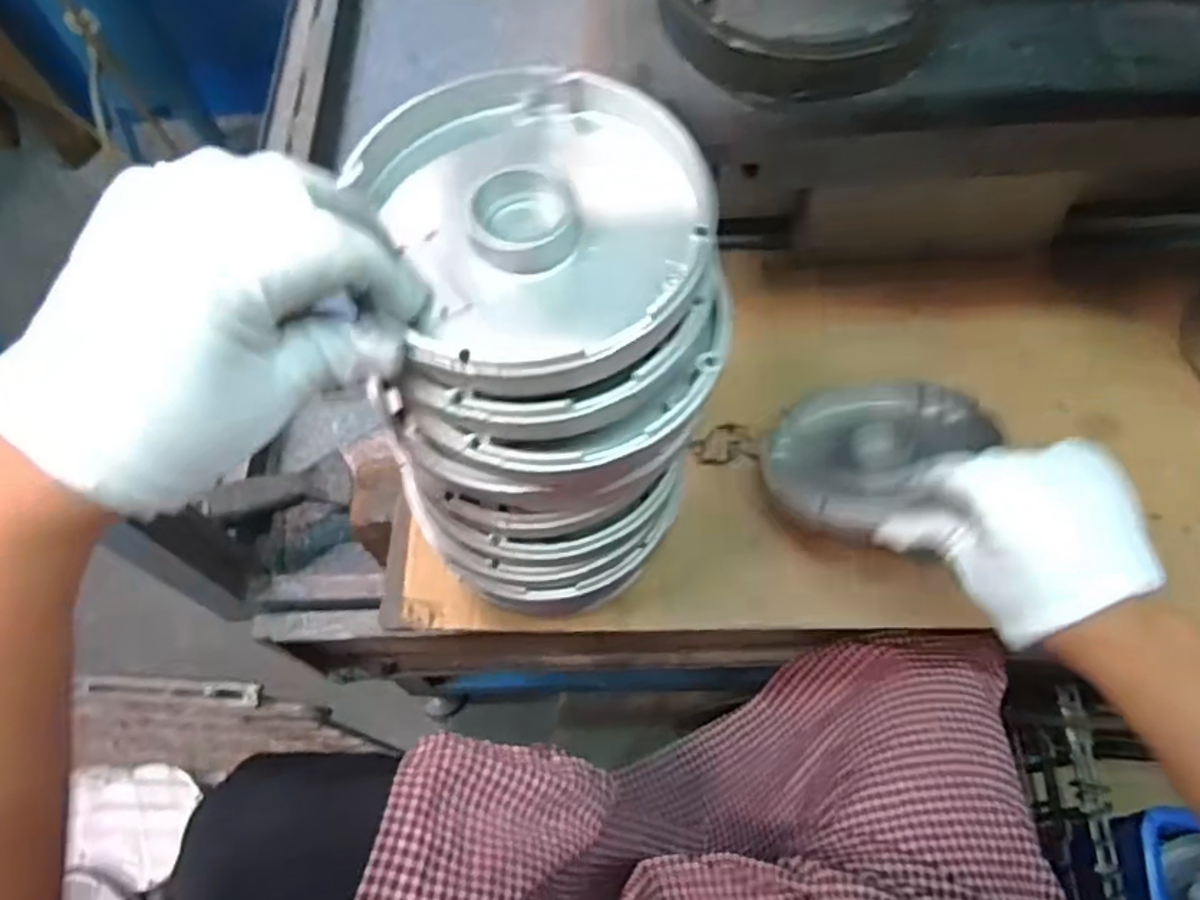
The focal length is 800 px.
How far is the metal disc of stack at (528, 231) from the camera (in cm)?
30.6
